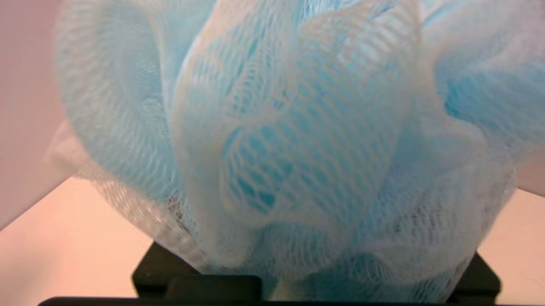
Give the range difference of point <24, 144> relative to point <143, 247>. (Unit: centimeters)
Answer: 10.0 cm.
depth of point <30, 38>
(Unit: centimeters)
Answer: That's 37.3 cm.
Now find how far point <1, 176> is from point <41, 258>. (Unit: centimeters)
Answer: About 15.5 cm apart.
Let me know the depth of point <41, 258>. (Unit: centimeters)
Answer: Looks like 35.1 cm.
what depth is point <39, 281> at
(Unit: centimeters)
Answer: Roughly 32.5 cm from the viewpoint.
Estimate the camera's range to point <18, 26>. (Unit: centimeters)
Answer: Maybe 36.2 cm.
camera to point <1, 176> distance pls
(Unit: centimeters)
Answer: Maybe 40.4 cm.
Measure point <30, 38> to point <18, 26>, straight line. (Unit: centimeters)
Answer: I'd say 1.6 cm.
